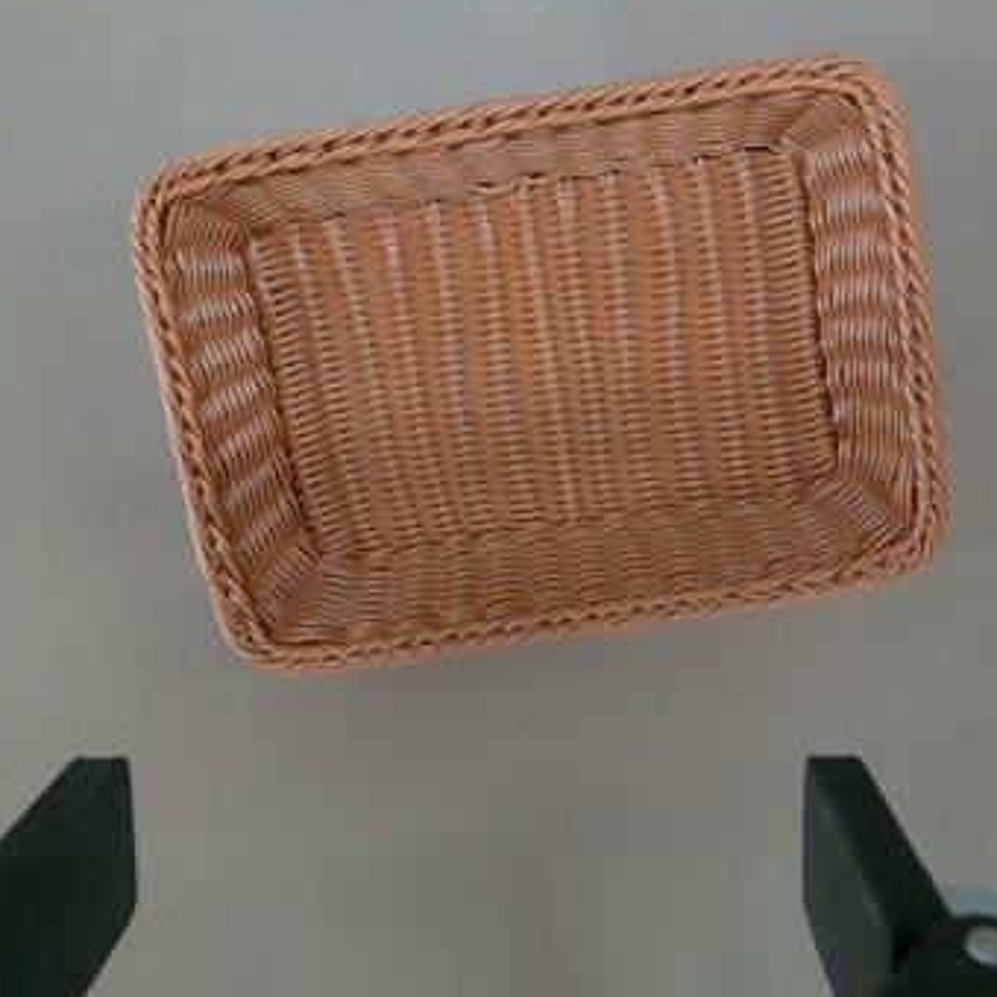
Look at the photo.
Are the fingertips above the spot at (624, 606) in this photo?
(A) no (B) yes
A
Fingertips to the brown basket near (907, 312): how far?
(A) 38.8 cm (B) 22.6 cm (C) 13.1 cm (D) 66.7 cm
A
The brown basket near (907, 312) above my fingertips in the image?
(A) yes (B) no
A
